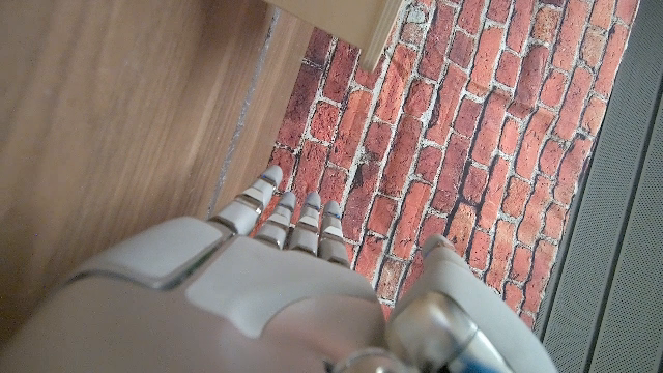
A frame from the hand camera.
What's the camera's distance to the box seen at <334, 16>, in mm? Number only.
132
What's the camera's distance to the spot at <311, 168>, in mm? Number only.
536
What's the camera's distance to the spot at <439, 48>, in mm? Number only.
574
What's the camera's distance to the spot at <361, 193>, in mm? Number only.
562
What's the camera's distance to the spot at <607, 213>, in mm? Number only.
1067
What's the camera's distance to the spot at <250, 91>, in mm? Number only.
266
